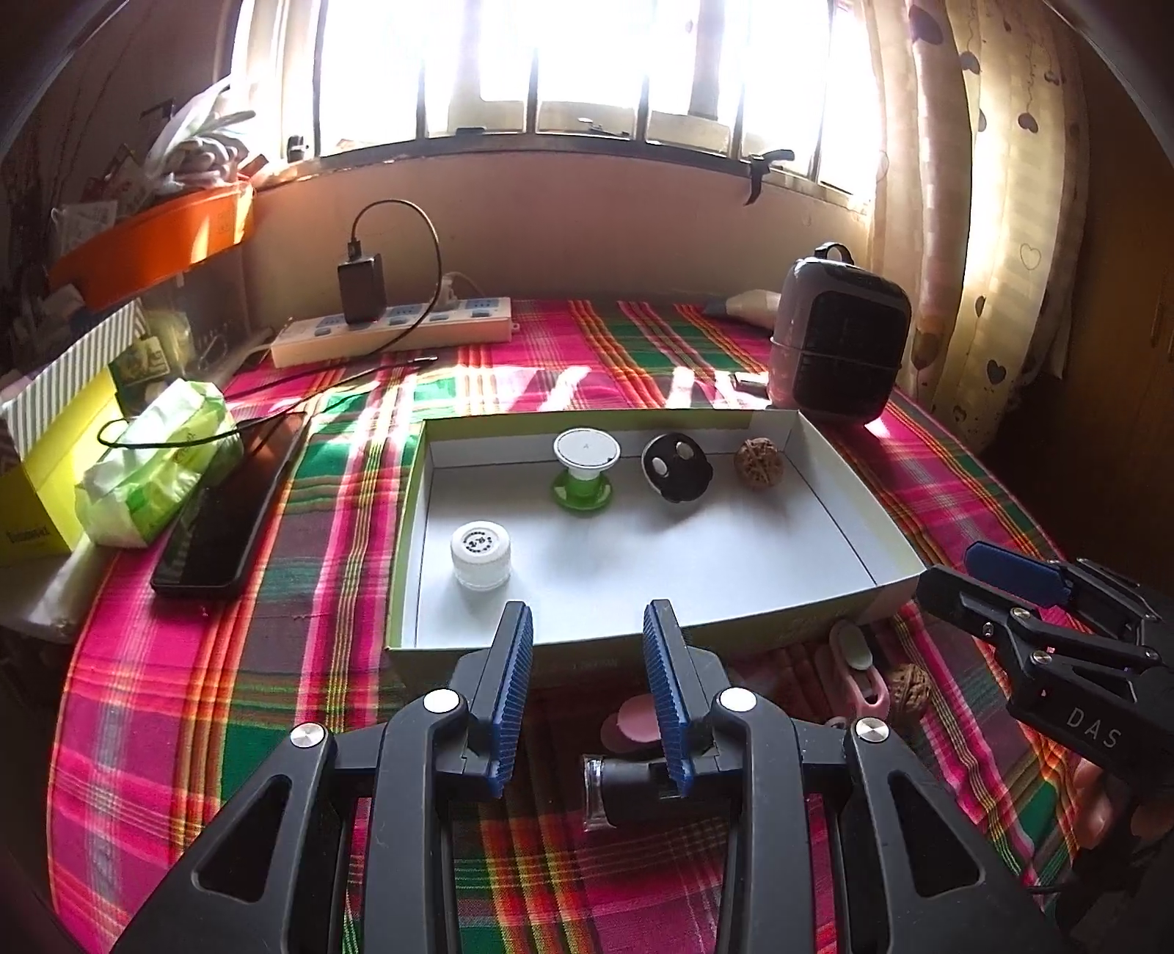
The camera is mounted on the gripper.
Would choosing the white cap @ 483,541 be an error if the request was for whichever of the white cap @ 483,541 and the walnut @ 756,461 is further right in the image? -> yes
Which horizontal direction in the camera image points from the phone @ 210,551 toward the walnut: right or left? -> right
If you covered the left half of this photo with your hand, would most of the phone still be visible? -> no
